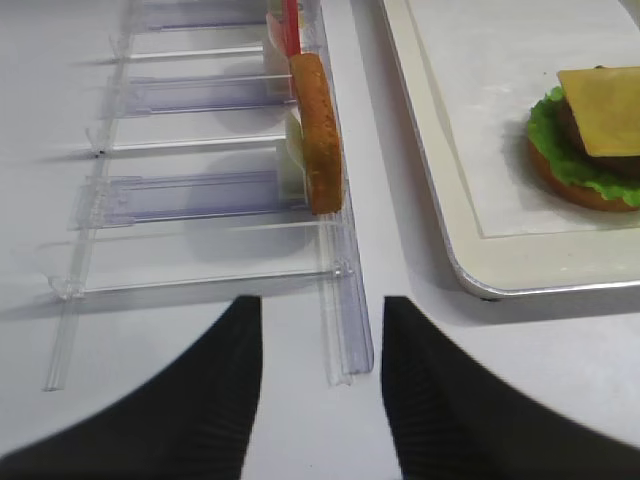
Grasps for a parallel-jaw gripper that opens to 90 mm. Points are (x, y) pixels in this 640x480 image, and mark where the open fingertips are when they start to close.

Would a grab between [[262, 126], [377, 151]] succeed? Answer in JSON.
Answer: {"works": true}

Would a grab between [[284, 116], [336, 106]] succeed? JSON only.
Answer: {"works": true}

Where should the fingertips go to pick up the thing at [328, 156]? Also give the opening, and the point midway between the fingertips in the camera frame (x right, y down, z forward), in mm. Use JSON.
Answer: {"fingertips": [[279, 132], [347, 121]], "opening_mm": 41, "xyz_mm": [-5, -54, 291]}

